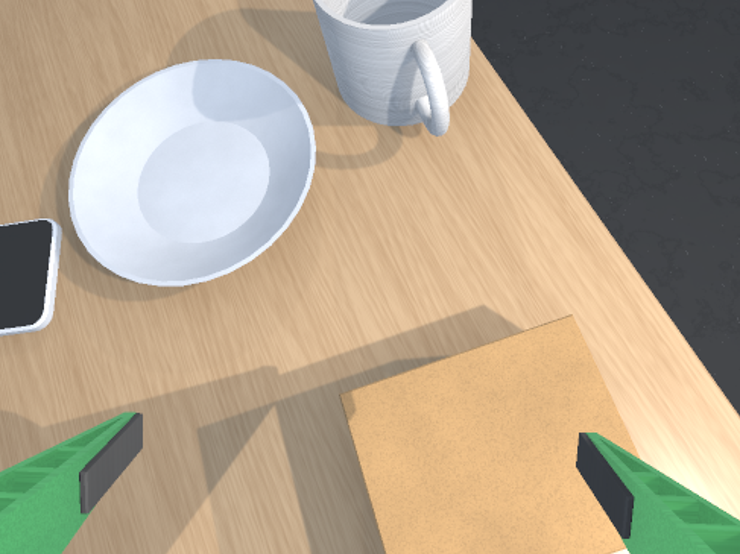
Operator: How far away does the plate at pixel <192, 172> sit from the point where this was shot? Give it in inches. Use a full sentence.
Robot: Along the camera's viewing axis, the plate at pixel <192, 172> is 15 inches out.
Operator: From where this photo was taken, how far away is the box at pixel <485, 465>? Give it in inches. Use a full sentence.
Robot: The box at pixel <485, 465> lies at roughly 10 inches from the camera.
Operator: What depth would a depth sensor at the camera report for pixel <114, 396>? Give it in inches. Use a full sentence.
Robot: In camera coordinates, pixel <114, 396> has a depth of 14 inches.
